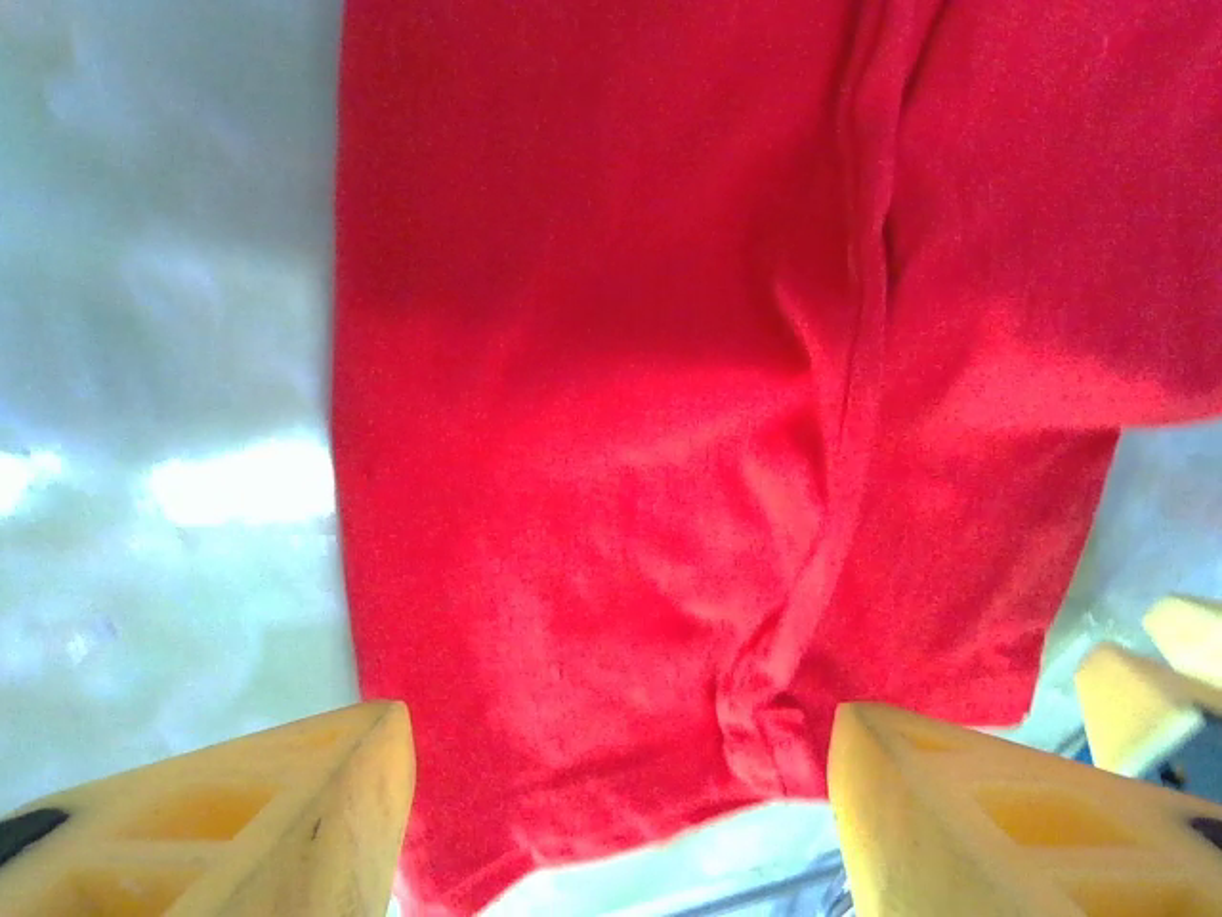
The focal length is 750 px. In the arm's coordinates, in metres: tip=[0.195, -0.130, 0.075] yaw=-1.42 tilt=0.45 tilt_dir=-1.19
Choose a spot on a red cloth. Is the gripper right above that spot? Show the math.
Red cloth: at (757, 325)
Spot straight below the gripper: (483, 489)
Offset right in the image ≈ 0.057 m
Offset up in the image ≈ 0.029 m
Image right, in the arm's axes = (cos(yaw), sin(yaw)) = (cos(-1.42), sin(-1.42)) = (0.150, -0.989)
Image up, in the arm's axes = (-sin(yaw), cos(yaw)) = (0.989, 0.150)
Move = offset right × image right + offset up × image up = 0.057 × (0.150, -0.989) + 0.029 × (0.989, 0.150) = (0.037, -0.052) m
New position = tip + move = (0.195, -0.130) + (0.037, -0.052) = (0.232, -0.182) m
Length of the move = √(0.037² + (-0.052)²) = 0.064 m
Lined up (within 0.02 m)? 0.064 ≥ 0.02, so no
